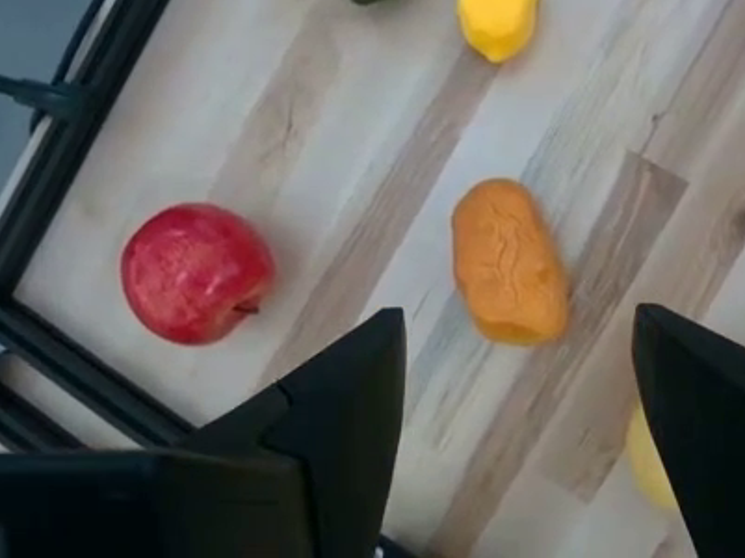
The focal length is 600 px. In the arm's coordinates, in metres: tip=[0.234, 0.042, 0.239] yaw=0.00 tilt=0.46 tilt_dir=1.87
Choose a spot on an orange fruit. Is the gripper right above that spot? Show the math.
Orange fruit: at (508, 261)
Spot straight below the gripper: (541, 301)
Offset right in the picture ≈ -0.017 m
Offset up in the picture ≈ 0.021 m
Picture right, in the arm's axes = (cos(yaw), sin(yaw)) = (cos(0.00), sin(0.00)) = (1.000, 0.000)
Picture up, in the arm's axes = (-sin(yaw), cos(yaw)) = (0.000, 1.000)
Move = offset right * picture right + offset up * picture up = -0.017 * (1.000, 0.000) + 0.021 * (0.000, 1.000) = (-0.017, 0.021) m
Goal = tip + move = (0.234, 0.042) + (-0.017, 0.021) = (0.217, 0.063) m
Distance to move = sqrt((-0.017)^2 + 0.021^2) = 0.027 m
Lined up (within 0.02 m)? 0.027 >= 0.02, so no
